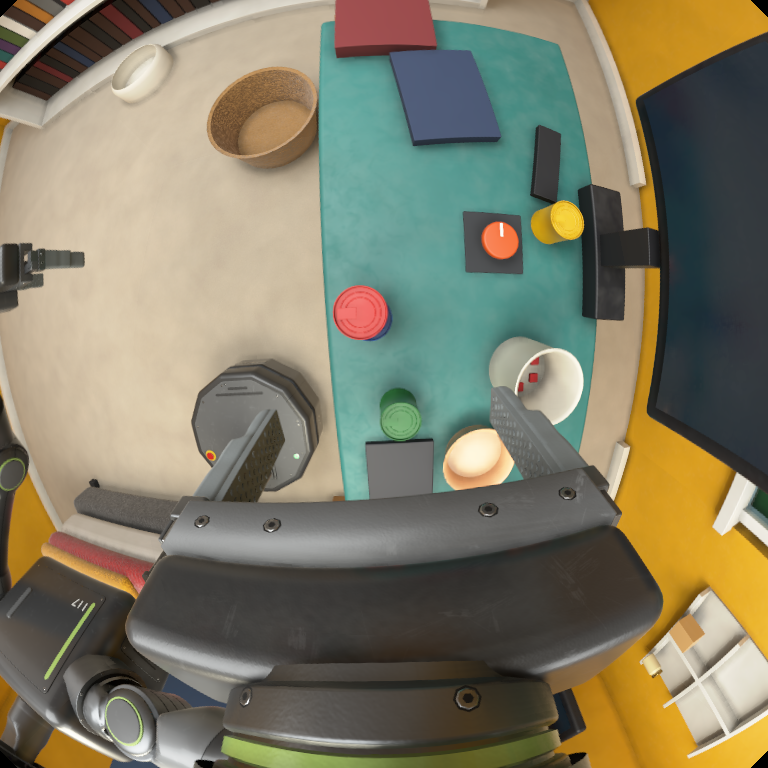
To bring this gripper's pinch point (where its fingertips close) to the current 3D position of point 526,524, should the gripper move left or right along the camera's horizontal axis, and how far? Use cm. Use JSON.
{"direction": "right", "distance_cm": 3.0}

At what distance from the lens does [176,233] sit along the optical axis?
3.690 feet

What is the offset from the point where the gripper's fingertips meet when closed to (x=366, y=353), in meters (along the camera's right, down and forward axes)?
(-0.031, -0.070, 0.393)

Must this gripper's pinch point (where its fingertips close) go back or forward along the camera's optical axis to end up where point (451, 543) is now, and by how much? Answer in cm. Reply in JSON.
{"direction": "back", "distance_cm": 10.4}

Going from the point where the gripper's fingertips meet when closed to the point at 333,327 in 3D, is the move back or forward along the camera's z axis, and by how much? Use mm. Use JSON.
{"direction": "forward", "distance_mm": 379}

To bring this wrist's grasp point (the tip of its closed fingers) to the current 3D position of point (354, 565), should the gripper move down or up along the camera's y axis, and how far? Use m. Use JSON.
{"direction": "down", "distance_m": 0.021}

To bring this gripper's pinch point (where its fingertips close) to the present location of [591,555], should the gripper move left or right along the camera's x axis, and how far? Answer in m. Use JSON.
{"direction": "right", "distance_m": 0.040}

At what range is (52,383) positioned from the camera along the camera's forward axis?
4.281ft

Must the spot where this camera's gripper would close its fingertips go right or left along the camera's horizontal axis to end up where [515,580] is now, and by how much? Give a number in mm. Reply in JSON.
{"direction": "right", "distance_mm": 23}

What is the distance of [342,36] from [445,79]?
0.217 m

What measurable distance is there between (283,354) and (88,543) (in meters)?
1.489

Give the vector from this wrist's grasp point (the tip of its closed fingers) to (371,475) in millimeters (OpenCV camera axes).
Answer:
(-25, 163, 447)

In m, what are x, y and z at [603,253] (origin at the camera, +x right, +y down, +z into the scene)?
(0.393, -0.234, 0.447)

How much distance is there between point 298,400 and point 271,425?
1.002 metres

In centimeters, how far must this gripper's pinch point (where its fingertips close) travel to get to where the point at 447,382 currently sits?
42.7

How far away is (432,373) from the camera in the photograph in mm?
568

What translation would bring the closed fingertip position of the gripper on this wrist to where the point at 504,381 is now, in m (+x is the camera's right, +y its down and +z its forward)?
(0.194, -0.020, 0.328)

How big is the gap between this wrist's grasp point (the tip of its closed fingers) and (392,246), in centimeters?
42.1

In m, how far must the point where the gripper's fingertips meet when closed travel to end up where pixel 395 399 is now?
0.357

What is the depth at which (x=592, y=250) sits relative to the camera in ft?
1.528
